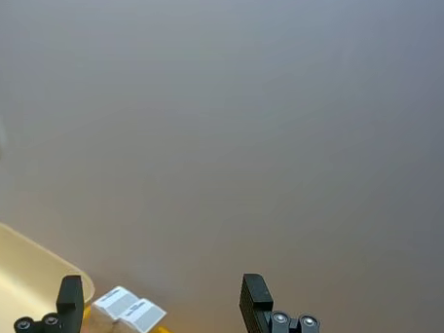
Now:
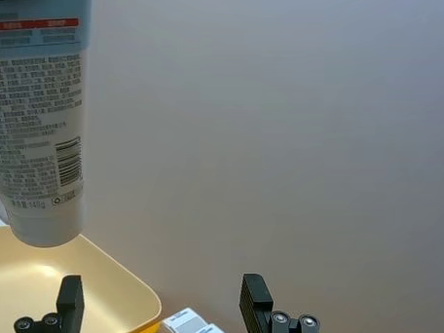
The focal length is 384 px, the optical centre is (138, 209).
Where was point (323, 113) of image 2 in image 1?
[224, 83]
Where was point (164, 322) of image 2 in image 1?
[95, 304]
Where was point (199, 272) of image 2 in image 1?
[126, 250]
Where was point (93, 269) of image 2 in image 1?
[23, 260]
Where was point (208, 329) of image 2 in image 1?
[140, 304]
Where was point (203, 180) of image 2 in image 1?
[119, 159]
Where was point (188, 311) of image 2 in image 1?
[119, 289]
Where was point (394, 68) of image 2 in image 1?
[282, 36]
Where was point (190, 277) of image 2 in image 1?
[118, 255]
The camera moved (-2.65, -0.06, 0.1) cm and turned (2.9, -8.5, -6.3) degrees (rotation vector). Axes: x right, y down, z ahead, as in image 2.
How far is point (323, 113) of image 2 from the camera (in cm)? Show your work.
In image 1: (224, 83)
Lens distortion: small
Corrected for the turn = (224, 83) rotated by (-2.9, 8.5, 6.3) degrees = (297, 112)
Disparity in x = 297 - 323 = -26 px
Pixels from centre = 297 - 138 = 159 px
Depth = (focal length × move right - pixels from centre × move ahead) / disparity = (384 × (-2.65) - 159 × 0.1) / (-26) = (-1017.6 - 15.9) / (-26) = -1033.5 / (-26) = 39.8 cm
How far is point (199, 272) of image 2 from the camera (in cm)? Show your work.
In image 1: (126, 250)
Lens distortion: small
Corrected for the turn = (126, 250) rotated by (-2.9, 8.5, 6.3) degrees = (178, 272)
Disparity in x = 178 - 199 = -21 px
Pixels from centre = 178 - 138 = 40 px
Depth = (focal length × move right - pixels from centre × move ahead) / disparity = (384 × (-2.65) - 40 × 0.1) / (-21) = (-1017.6 - 4) / (-21) = -1021.6 / (-21) = 48.6 cm
